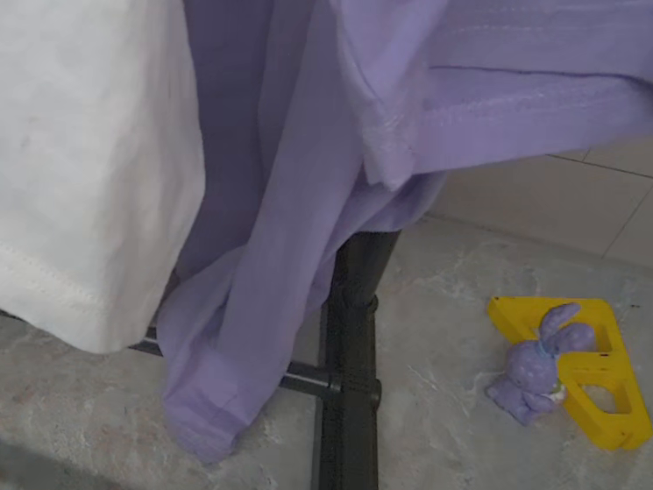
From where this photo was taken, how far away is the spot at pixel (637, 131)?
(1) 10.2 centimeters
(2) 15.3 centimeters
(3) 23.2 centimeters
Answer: (3)
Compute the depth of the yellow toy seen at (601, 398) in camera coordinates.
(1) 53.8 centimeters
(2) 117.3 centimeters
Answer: (1)
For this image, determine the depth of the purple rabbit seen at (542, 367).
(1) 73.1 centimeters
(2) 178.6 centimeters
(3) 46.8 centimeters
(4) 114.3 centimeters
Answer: (3)
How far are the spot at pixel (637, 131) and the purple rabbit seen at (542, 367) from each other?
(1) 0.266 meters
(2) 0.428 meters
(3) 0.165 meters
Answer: (1)
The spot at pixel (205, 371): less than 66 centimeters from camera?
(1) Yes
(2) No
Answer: (1)
